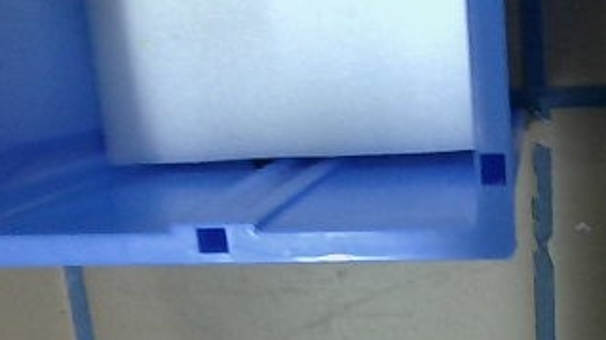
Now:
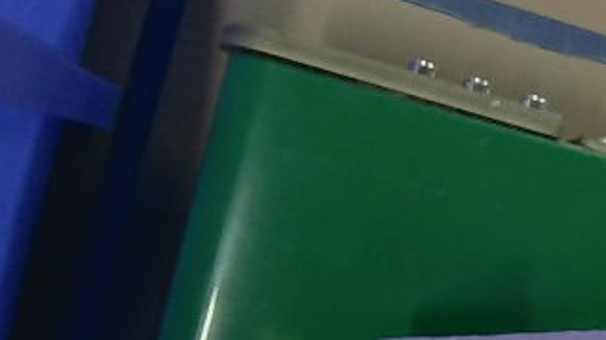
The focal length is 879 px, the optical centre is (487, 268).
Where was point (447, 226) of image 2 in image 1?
out of view
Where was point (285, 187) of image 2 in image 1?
out of view
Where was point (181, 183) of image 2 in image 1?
out of view
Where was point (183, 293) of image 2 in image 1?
out of view
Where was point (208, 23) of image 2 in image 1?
out of view
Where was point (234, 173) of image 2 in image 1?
out of view
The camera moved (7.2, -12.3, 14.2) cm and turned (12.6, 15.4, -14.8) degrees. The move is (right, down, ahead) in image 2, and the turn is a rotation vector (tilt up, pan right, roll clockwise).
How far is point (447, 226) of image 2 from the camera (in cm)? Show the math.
Same point in image 1: out of view, so can't triangulate
Depth by eye ~ 21.0 cm
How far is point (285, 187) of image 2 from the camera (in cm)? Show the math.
Same point in image 1: out of view, so can't triangulate
Depth by eye ~ 20.5 cm
